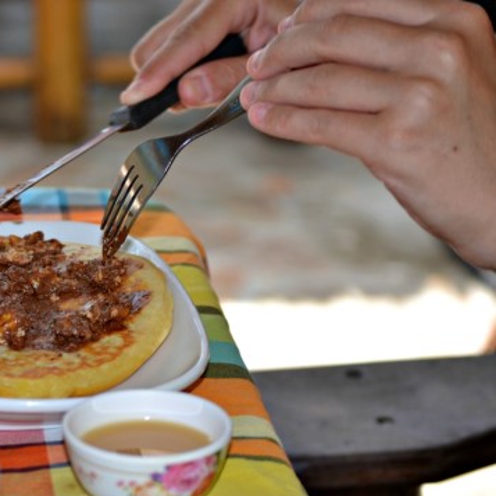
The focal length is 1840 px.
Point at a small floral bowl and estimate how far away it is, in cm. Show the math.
Position in the image: (147, 468)
Edges: (67, 449), (227, 450)
Size in the image = sqrt((227 - 67)^2 + (450 - 449)^2) = 160 px
Real size: about 7.8 cm
Distance = focal length * real size / size in the image = 1840 * 7.8 / 160 = 89.7 cm
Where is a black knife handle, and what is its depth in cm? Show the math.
Position in the image: (171, 91)
Edges: (109, 124), (242, 40)
Size in the image = sqrt((242 - 109)^2 + (124 - 40)^2) = 157 px
Real size: about 11.0 cm
Distance = focal length * real size / size in the image = 1840 * 11.0 / 157 = 128.9 cm
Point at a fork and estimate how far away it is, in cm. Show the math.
Position in the image: (154, 171)
Edges: (102, 228), (246, 77)
Size in the image = sqrt((246 - 102)^2 + (228 - 77)^2) = 209 px
Real size: about 13.1 cm
Distance = focal length * real size / size in the image = 1840 * 13.1 / 209 = 115.3 cm
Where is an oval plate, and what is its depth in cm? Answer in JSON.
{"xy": [150, 374], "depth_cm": 101.2}
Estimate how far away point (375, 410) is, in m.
1.25
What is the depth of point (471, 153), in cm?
110.7
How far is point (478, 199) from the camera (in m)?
1.12
